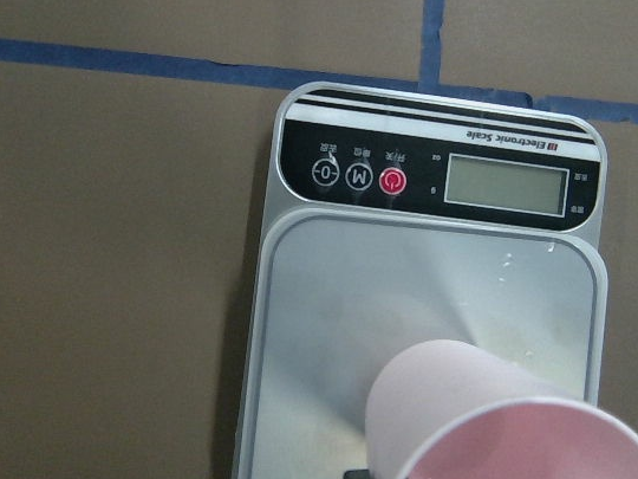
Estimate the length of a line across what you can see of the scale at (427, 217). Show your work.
Real size ~ 14.4 cm
Edge pixels: (256, 282), (602, 324)
Size in the image = sqrt((602 - 256)**2 + (324 - 282)**2) = 349 px
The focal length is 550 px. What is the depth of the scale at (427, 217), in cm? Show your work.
Distance = focal length * real size / size in the image = 550 * 14.4 / 349 = 22.7 cm
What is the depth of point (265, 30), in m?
0.255
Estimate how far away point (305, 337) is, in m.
0.221
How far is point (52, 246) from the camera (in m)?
0.247
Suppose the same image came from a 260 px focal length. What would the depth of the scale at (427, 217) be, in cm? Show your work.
Distance = focal length * real size / size in the image = 260 * 14.4 / 349 = 10.7 cm
